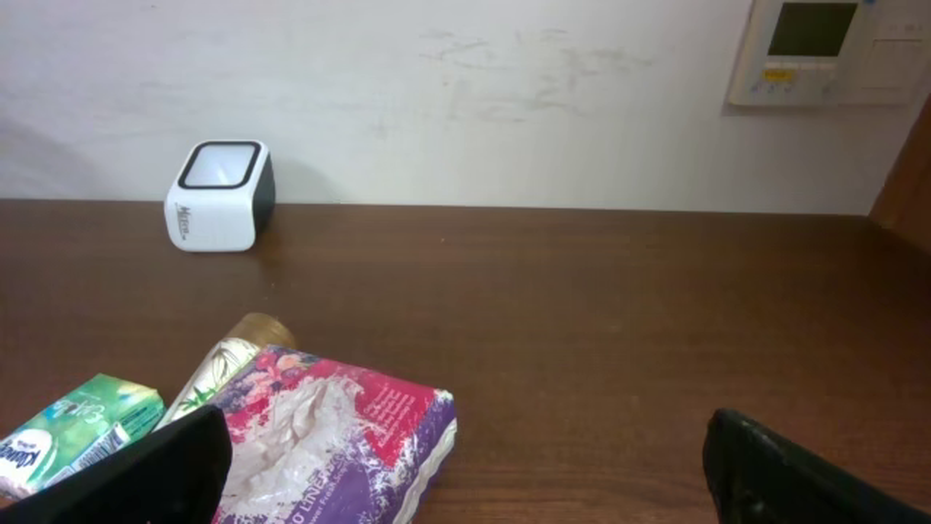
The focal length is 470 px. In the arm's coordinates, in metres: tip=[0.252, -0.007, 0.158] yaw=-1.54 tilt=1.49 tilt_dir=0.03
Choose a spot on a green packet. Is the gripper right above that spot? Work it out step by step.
Green packet: at (73, 422)
Spot straight below the gripper: below the picture
Offset right in the picture ≈ -0.217 m
Offset up in the picture ≈ 0.120 m
Picture right, in the arm's axes = (cos(yaw), sin(yaw)) = (cos(-1.54), sin(-1.54)) = (0.031, -1.000)
Picture up, in the arm's axes = (-sin(yaw), cos(yaw)) = (1.000, 0.031)
Move = offset right * picture right + offset up * picture up = -0.217 * (0.031, -1.000) + 0.120 * (1.000, 0.031) = (0.113, 0.221) m
Goal = tip + move = (0.252, -0.007) + (0.113, 0.221) = (0.365, 0.214) m
Distance to move = sqrt(0.113^2 + 0.221^2) = 0.248 m
Lined up (within 0.02 m)? 0.248 >= 0.02, so no
